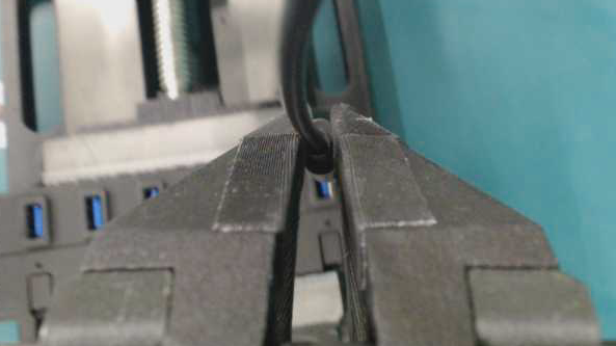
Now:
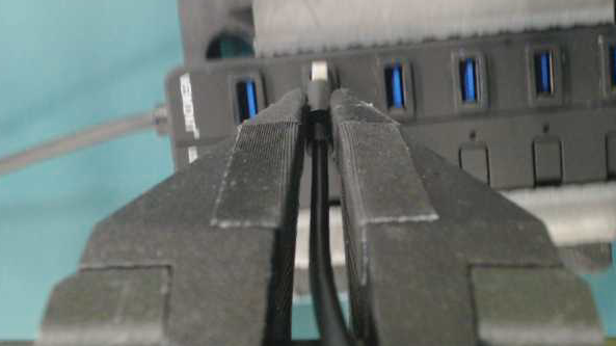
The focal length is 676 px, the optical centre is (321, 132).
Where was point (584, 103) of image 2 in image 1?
[301, 209]
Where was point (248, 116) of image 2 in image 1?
[37, 234]
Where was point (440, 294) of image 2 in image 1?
on the gripper
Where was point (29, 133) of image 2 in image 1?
out of view
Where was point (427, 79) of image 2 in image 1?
hidden
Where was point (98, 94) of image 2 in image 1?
out of view
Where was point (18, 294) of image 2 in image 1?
out of view
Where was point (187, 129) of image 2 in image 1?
out of view
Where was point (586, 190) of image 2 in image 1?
[309, 278]
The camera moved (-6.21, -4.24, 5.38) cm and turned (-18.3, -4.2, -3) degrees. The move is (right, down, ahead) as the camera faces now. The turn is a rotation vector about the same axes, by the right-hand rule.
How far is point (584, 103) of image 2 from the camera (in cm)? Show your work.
Match in image 1: (301, 209)
Lens distortion: small
With the camera's turn undone = (301, 209) rotated by (18.3, 4.2, 3) degrees = (353, -9)
Shift in x = 353 - 584 = -231 px
Pixels from centre = 353 - 321 = 32 px
Depth = (focal length × move right - pixels from centre × move ahead) / shift = (676 × (-6.21) - 32 × 5.38) / (-231) = (-4197.96 - 172.16) / (-231) = -4370.12 / (-231) = 18.9 cm
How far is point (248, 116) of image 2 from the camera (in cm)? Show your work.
Match in image 1: (37, 234)
Lens distortion: small
With the camera's turn undone = (37, 234) rotated by (18.3, 4.2, 3) degrees = (93, 3)
Shift in x = 93 - 248 = -155 px
Pixels from centre = 93 - 321 = -228 px
Depth = (focal length × move right - pixels from centre × move ahead) / shift = (676 × (-6.21) - (-228) × 5.38) / (-155) = (-4197.96 - (-1226.64)) / (-155) = -2971.32 / (-155) = 19.2 cm
